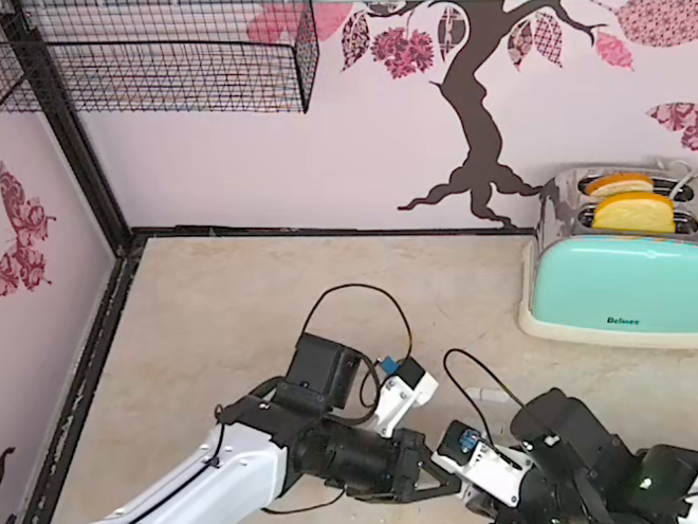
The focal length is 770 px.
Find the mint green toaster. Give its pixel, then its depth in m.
(618, 260), 0.983 m
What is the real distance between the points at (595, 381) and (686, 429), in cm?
13.4
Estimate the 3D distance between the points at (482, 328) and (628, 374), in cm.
21.5
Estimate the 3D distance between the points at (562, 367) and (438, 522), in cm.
28.5
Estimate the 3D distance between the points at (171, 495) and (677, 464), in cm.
38.1
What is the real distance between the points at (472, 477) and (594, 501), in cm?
13.9
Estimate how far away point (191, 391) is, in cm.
105.3
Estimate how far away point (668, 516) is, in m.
0.572
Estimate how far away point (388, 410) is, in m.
0.786
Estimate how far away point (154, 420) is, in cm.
102.7
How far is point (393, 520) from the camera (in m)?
0.929
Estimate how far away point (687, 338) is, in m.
1.081
